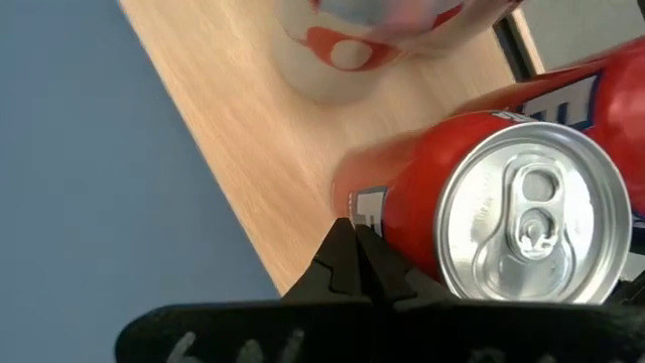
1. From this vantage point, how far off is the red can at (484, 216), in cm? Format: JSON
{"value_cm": 7}
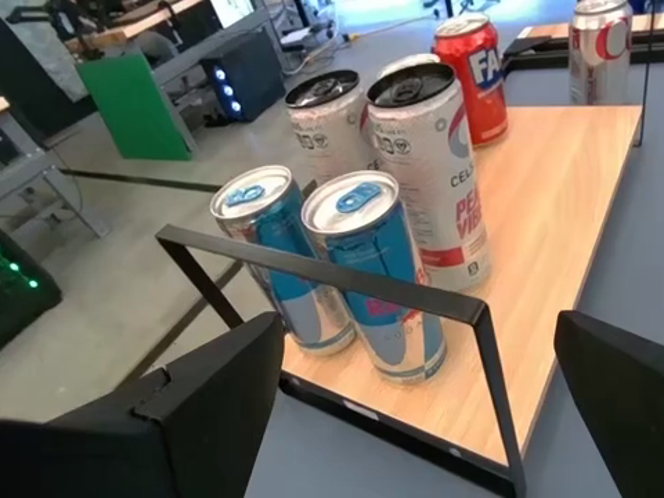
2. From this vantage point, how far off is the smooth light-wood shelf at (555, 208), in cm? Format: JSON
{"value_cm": 37}
